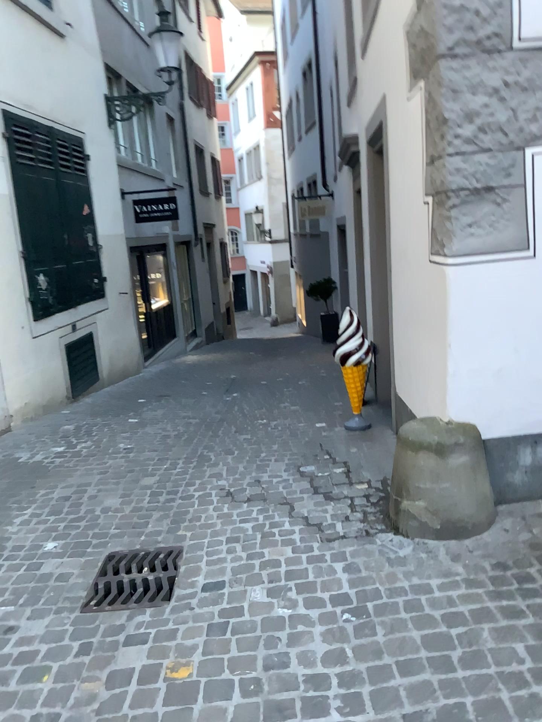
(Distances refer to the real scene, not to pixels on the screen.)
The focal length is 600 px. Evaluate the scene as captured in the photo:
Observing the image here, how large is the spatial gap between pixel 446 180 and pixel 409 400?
1542 millimetres

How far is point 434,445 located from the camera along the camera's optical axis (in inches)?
103

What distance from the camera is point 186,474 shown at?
3.82 meters

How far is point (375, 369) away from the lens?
480cm

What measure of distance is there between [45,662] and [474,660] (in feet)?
4.72

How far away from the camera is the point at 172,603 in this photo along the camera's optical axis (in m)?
2.39

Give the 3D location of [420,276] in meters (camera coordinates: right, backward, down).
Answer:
(0.79, -3.16, -0.40)

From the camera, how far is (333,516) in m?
2.96

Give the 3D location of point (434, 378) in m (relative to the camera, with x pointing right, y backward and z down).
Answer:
(0.77, -2.82, 0.12)

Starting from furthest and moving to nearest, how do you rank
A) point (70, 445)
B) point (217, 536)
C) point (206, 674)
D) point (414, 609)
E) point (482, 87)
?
point (70, 445), point (217, 536), point (482, 87), point (414, 609), point (206, 674)

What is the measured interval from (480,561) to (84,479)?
2519 mm

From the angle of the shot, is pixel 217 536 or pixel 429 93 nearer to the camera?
pixel 429 93

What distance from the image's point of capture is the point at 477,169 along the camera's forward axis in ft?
8.46

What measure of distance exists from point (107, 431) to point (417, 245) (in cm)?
300

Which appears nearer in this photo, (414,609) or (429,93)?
(414,609)

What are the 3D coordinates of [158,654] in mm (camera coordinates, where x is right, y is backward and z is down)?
(-385, -2076, 1039)

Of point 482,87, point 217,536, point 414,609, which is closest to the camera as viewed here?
point 414,609

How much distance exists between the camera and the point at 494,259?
263 cm

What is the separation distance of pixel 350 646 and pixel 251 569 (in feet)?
2.24

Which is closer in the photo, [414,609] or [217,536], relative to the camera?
[414,609]

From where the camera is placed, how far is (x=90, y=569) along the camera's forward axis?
2740 millimetres

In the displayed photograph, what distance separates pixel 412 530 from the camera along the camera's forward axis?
2650 millimetres

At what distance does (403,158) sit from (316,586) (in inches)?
84.1
